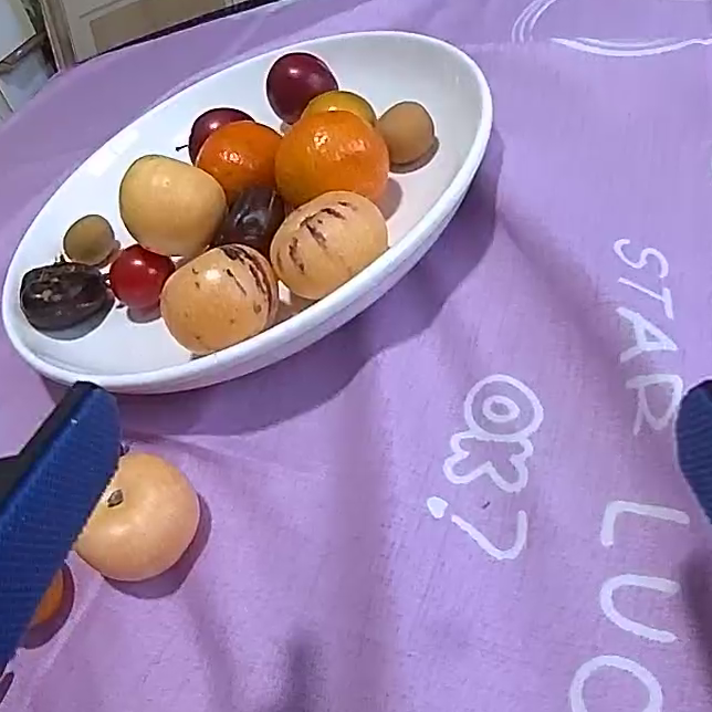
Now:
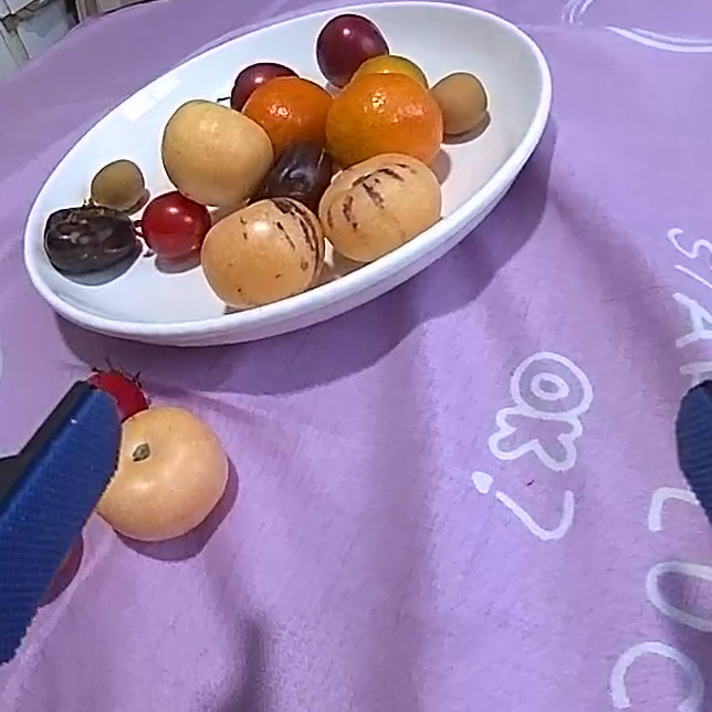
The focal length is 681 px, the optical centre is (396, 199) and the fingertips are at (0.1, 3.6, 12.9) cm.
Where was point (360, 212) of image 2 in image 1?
[306, 253]
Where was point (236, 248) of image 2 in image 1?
[190, 297]
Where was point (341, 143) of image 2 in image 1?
[288, 184]
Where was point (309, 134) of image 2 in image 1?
[259, 177]
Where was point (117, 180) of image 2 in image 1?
[88, 235]
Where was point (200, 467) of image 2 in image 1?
[171, 510]
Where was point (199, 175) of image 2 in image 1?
[155, 229]
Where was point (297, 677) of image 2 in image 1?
[272, 701]
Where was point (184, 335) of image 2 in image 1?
[152, 383]
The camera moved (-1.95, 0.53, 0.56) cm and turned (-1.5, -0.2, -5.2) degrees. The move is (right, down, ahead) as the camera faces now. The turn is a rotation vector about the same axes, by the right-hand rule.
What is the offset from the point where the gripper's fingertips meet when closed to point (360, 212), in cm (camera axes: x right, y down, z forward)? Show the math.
Match in image 1: (306, 253)
Lens distortion: small
With the camera's turn undone = (306, 253) rotated by (1.5, 0.2, 5.2) degrees = (305, 227)
Parallax in x = 305 - 360 = -55 px
Pixels from centre = 305 - 396 = -91 px
Depth = (focal length * move right - pixels from centre * move ahead) / parallax = (681 * (-1.95) - (-91) * 0.56) / (-55) = (-1327.95 - (-50.96)) / (-55) = -1276.99 / (-55) = 23.2 cm
Right of the camera = (x - centre x) * depth / focal length = (360 - 396) * 23.2 / 681 = -1.2 cm
Down from the camera = (y - centre y) * depth / focal length = (212 - 199) * 23.2 / 681 = 0.4 cm
From the fingertips = (right, down, depth) - fingertips = (-1.2, 0.4, 23.2) - (0.1, 3.6, 12.9) = (-1.3, -3.2, 10.3) cm
Between the fingers? no
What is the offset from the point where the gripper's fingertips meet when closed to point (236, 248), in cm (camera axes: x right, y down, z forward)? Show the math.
Match in image 1: (190, 297)
Lens distortion: too large to triangulate
Depth: about 22.2 cm
Right of the camera = (x - centre x) * depth / focal length = (236 - 396) * 22.2 / 681 = -5.2 cm
Down from the camera = (y - centre y) * depth / focal length = (248 - 199) * 22.2 / 681 = 1.6 cm
From the fingertips = (right, down, depth) - fingertips = (-5.2, 1.6, 22.2) - (0.1, 3.6, 12.9) = (-5.3, -2.0, 9.3) cm
Between the fingers? no
